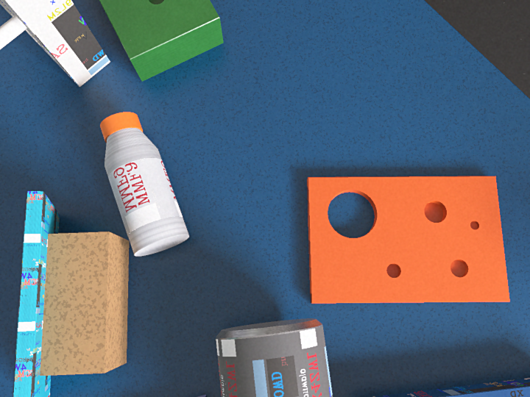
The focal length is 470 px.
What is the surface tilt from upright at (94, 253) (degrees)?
90
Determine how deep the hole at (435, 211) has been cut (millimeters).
8
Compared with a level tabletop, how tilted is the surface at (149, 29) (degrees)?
0
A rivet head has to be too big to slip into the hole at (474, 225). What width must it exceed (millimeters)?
7
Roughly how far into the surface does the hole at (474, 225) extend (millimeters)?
4
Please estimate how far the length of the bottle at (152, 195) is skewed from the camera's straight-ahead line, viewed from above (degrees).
23
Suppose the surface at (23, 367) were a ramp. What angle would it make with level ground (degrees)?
16
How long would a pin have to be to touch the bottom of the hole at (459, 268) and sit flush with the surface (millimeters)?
5
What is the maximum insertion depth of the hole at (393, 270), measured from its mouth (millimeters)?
7
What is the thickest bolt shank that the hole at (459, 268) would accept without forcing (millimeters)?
14
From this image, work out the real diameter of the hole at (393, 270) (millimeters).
11
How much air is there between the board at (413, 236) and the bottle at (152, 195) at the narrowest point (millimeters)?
93
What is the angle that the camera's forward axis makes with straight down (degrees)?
12
